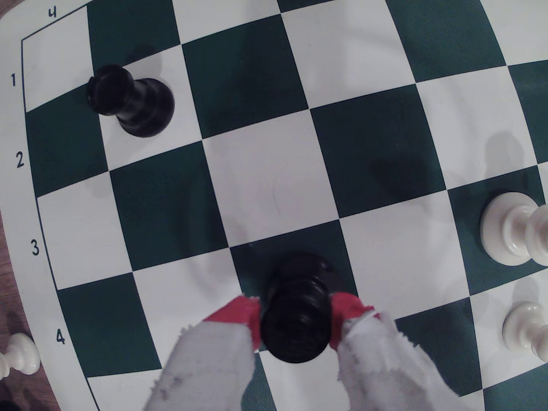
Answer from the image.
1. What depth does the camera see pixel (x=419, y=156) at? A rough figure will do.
approximately 15 centimetres
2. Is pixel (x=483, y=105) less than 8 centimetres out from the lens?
no
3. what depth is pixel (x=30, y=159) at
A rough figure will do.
approximately 17 centimetres
